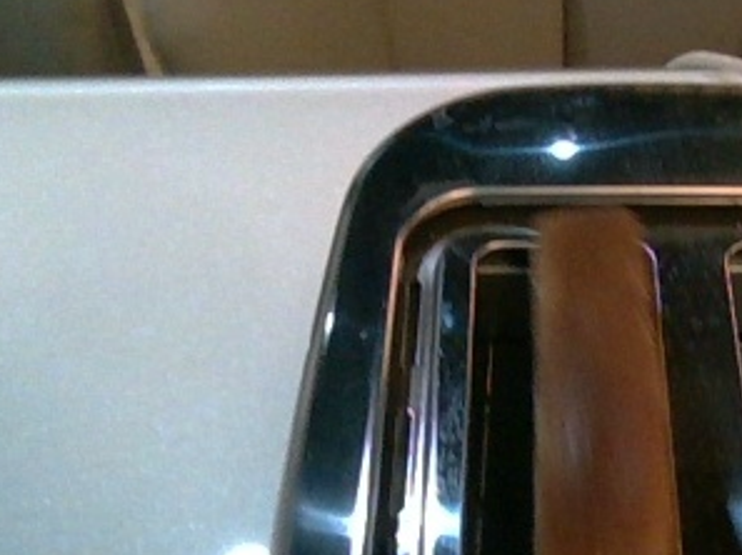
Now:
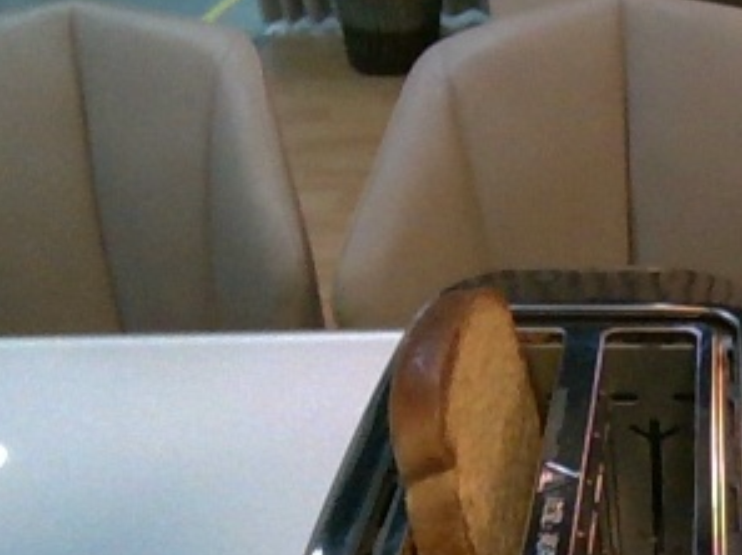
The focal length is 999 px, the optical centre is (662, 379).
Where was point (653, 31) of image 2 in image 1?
out of view
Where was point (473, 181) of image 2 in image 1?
out of view
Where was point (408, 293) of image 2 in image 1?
[262, 19]
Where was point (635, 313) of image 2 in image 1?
out of view
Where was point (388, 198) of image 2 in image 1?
out of view
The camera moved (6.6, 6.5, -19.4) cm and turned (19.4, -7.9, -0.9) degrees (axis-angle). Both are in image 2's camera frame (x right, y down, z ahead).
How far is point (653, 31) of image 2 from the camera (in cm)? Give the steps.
In image 1: out of view, so can't triangulate
Estimated depth ≈ 87.2 cm
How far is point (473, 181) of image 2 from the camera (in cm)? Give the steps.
In image 1: out of view, so can't triangulate
Estimated depth ≈ 85.5 cm
